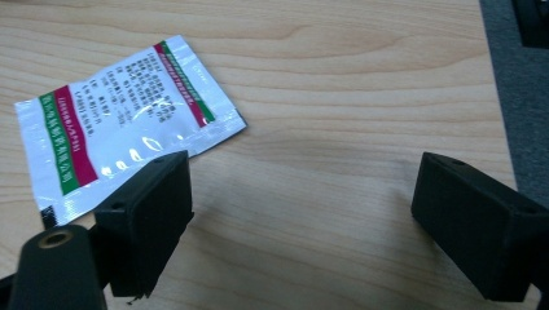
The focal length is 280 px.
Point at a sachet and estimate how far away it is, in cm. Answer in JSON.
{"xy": [122, 116], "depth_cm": 12.0}
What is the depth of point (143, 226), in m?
0.064
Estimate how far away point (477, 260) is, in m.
0.068
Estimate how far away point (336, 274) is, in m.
0.095
